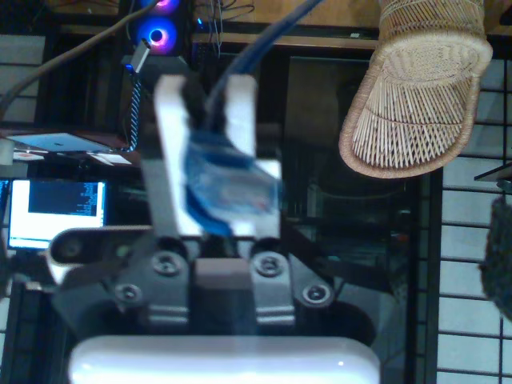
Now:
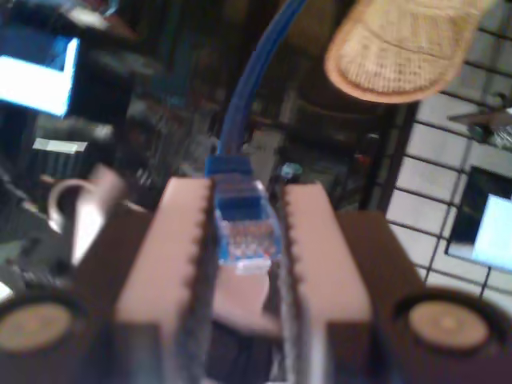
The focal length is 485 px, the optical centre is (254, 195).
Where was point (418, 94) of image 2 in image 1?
[437, 162]
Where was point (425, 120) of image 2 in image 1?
[453, 186]
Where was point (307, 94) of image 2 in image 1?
[329, 184]
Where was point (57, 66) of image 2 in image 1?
[88, 210]
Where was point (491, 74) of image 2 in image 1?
[506, 129]
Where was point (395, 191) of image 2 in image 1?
[442, 263]
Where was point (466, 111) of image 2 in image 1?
[491, 168]
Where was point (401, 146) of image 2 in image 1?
[436, 216]
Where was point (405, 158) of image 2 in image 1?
[443, 227]
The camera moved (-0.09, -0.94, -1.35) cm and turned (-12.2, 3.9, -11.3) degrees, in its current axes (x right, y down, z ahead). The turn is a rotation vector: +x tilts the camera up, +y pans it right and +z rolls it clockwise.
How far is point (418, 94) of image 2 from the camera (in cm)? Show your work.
Same point in image 1: (437, 162)
Lens distortion: small
With the camera's turn undone = (437, 162) rotated by (12.2, -3.9, 11.3) degrees = (418, 92)
Shift in y = 92 - 94 = -2 px, too small to triangulate
Estimated depth ≈ 201.6 cm
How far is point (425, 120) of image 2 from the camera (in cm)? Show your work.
Same point in image 1: (453, 186)
Lens distortion: small
With the camera's turn undone = (453, 186) rotated by (12.2, -3.9, 11.3) degrees = (427, 119)
Shift in x = 427 - 425 = 2 px, too small to triangulate
Estimated depth ≈ 233.2 cm
